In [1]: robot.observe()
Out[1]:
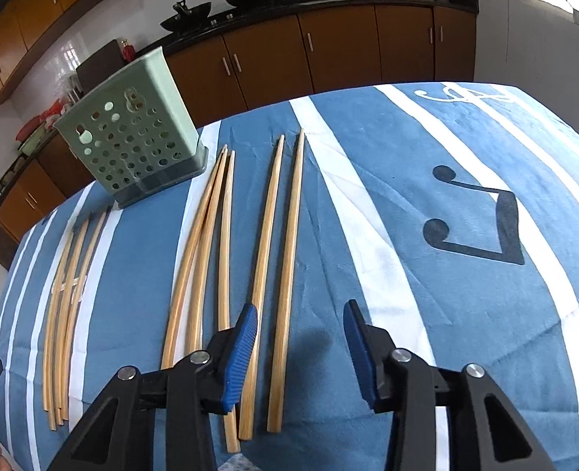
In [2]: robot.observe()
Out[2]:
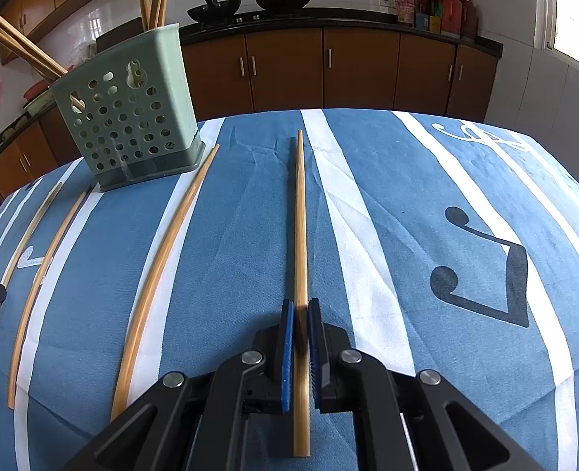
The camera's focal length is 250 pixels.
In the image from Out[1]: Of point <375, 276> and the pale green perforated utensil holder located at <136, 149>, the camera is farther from the pale green perforated utensil holder located at <136, 149>.
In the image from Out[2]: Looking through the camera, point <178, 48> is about 0.17 m away.
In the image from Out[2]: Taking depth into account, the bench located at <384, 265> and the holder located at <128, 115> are 0.24 m apart.
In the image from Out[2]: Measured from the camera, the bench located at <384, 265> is 0.14 m away.
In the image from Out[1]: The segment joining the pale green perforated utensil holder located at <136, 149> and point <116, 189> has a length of 0.06 m.
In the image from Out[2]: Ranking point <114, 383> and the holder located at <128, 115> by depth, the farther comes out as the holder located at <128, 115>.
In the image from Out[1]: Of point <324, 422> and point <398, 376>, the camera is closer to point <398, 376>.
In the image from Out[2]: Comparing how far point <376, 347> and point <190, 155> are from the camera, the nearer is point <376, 347>.
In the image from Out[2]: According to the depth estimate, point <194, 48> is 0.94 m from the camera.
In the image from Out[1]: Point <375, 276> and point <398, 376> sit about 0.08 m from each other.
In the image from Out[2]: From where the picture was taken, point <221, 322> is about 0.13 m away.
